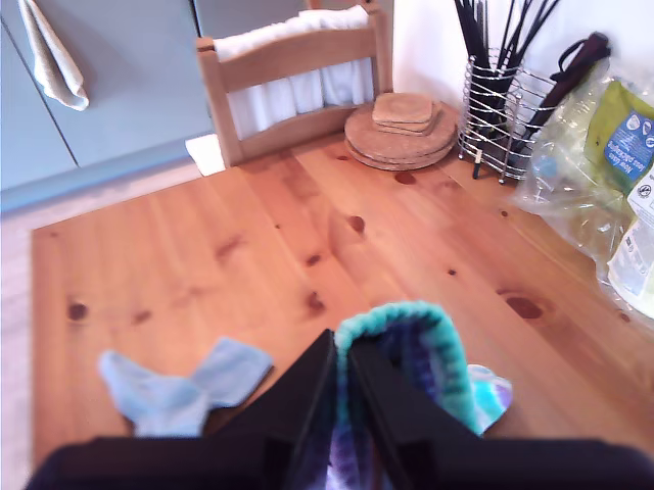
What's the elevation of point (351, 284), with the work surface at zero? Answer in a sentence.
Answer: Relative to the work surface, the height of point (351, 284) is 0 mm.
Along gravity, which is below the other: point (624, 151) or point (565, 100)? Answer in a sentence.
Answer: The one that's lower is point (565, 100).
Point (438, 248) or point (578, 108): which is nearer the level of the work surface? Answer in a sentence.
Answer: The one that's lower is point (438, 248).
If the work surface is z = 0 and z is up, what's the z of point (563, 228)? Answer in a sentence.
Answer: Point (563, 228) is 22 mm above the work surface.
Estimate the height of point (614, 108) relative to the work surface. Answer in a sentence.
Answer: Measured up from the work surface, point (614, 108) is at 180 mm.
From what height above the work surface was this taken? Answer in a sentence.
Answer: The camera is 427 mm above the work surface.
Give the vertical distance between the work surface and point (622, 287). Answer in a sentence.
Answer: Point (622, 287) is 22 mm above the work surface.
